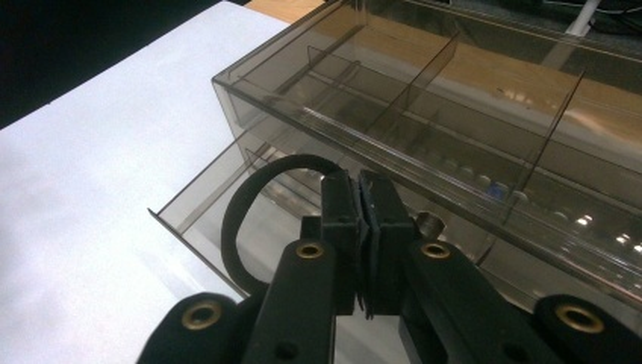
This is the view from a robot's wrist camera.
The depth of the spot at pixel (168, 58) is 385 millimeters.
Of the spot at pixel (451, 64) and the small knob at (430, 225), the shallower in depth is the small knob at (430, 225).
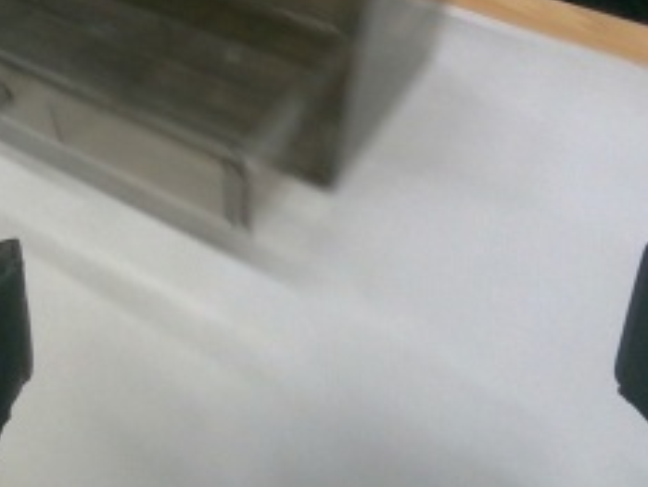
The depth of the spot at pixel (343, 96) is 223 millimeters.
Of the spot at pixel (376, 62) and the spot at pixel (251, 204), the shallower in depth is the spot at pixel (251, 204).
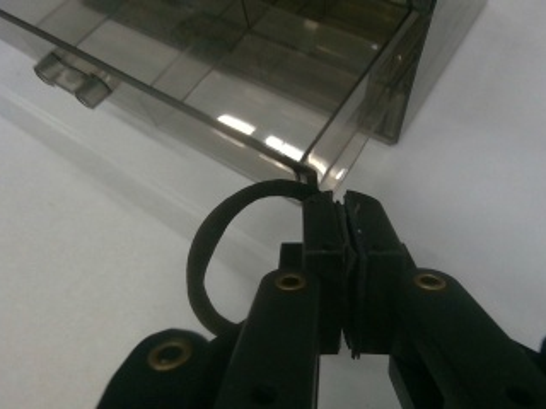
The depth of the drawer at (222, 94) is 213 millimeters.
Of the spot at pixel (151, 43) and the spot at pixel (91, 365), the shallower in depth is the spot at pixel (91, 365).
